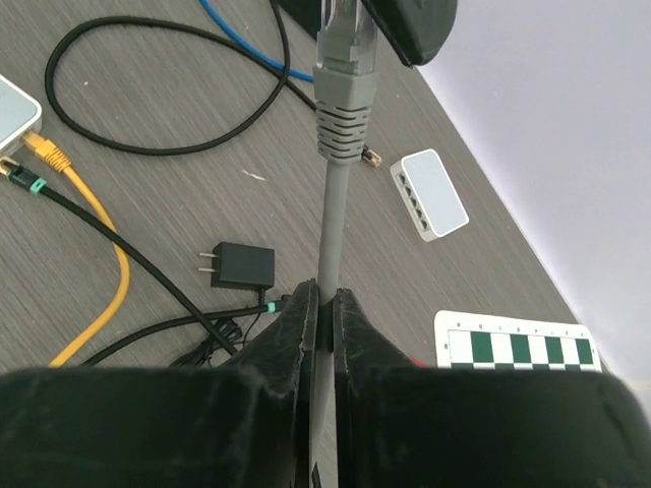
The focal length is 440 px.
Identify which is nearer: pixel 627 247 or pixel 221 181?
pixel 221 181

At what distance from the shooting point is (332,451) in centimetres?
39.1

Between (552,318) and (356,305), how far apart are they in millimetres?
598

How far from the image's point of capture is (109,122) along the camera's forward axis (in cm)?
37.2

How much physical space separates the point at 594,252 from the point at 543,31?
305mm

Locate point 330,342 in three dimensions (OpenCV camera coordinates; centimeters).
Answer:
(0.1, 2.6, 11.8)

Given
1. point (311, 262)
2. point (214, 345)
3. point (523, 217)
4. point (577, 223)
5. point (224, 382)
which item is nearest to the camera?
point (224, 382)

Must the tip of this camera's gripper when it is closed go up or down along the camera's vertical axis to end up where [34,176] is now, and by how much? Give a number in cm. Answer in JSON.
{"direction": "up", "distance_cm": 6.6}

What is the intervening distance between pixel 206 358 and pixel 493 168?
48.6 cm

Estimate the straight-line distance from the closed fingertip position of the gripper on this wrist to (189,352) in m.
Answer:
0.24

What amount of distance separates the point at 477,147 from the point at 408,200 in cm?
18.5

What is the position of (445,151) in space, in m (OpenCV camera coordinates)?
(0.164, -0.126, 0.598)

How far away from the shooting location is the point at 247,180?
426 millimetres

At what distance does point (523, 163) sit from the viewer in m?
0.61

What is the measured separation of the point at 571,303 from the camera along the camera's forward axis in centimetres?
65.3

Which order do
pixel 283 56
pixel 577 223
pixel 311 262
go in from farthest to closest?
pixel 577 223, pixel 283 56, pixel 311 262

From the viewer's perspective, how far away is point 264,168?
0.44m

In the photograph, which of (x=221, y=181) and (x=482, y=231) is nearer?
(x=221, y=181)

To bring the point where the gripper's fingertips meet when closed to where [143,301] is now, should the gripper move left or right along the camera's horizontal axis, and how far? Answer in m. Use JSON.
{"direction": "left", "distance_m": 0.142}

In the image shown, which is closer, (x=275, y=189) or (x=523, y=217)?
(x=275, y=189)

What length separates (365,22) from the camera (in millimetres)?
94

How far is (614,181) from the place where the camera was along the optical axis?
543 mm

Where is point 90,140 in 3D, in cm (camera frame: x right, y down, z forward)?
(-19.1, -8.4, 35.9)

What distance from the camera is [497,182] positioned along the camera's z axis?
0.64 m

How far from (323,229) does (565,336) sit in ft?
2.04

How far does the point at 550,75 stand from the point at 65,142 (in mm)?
530

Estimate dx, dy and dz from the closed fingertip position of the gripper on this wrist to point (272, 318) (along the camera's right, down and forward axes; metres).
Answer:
(-0.048, 0.050, 0.248)
